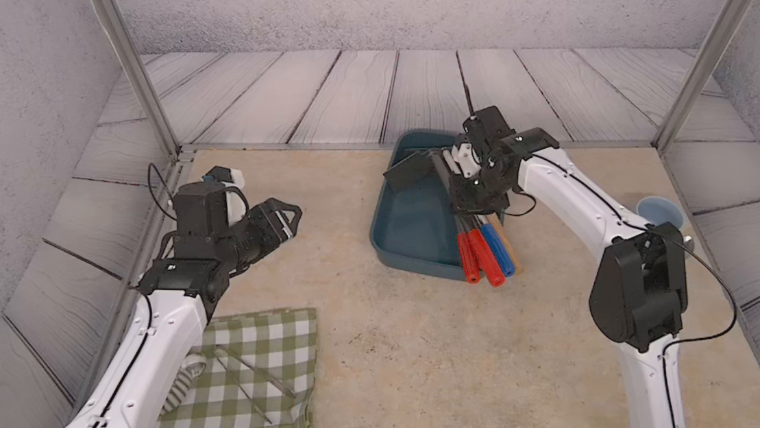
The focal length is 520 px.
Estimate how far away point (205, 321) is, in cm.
57.7
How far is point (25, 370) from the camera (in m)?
0.778
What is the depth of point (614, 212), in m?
0.609
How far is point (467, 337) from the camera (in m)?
0.929
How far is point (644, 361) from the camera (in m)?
0.595
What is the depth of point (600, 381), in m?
0.877
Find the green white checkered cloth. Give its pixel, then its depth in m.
(254, 394), 0.859 m
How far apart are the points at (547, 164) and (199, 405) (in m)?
0.670
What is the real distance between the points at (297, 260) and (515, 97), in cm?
60.0
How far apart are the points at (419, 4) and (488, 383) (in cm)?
70.4
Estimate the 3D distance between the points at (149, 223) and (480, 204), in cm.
74.8
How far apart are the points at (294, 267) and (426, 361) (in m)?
0.316
